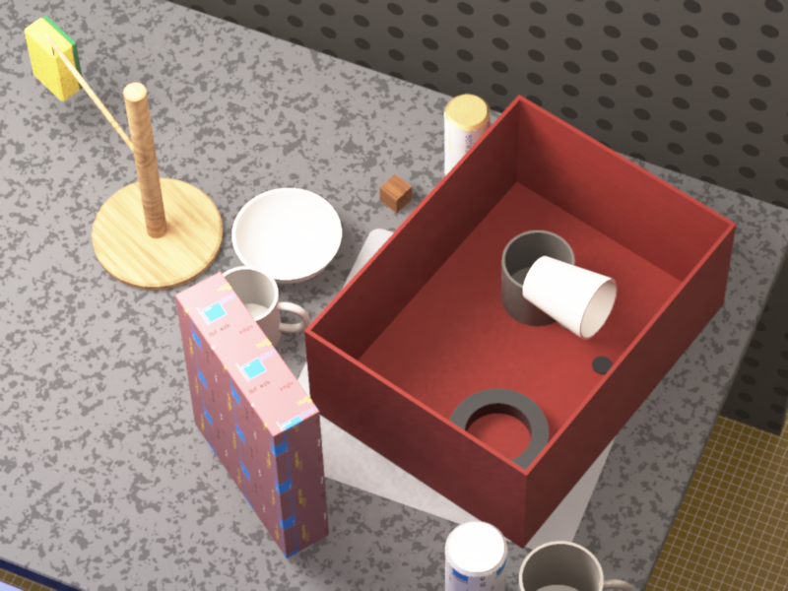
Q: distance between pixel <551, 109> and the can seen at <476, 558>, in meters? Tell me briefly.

That's roughly 0.81 m.

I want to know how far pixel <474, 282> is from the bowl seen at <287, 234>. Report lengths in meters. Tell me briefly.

Approximately 0.23 m.

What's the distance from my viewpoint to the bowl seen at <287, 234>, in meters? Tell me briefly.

I'd estimate 3.30 m.

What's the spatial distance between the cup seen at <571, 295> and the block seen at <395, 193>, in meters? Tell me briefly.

About 0.32 m.

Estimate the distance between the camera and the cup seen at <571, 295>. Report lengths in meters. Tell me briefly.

3.09 m.

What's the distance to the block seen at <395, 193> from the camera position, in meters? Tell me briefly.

Roughly 3.31 m from the viewpoint.

